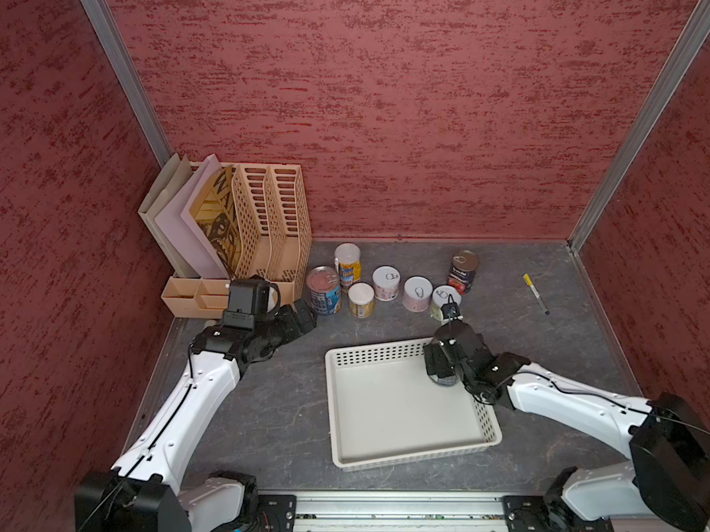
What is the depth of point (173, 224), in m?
0.904
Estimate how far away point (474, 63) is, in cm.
84.9
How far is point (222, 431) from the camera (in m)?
0.862
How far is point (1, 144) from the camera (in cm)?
58.7
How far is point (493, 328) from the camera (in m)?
1.041
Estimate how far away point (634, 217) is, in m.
1.009
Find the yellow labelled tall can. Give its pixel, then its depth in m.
(347, 255), 1.008 m
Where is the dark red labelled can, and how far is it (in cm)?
(465, 262), 103.9 cm
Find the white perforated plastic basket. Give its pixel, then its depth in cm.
(386, 407), 90.1 cm
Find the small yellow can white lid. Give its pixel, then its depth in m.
(361, 295), 1.011 m
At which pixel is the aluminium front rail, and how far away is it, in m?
(316, 517), 0.768 m
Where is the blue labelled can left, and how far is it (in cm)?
(323, 281), 98.8 cm
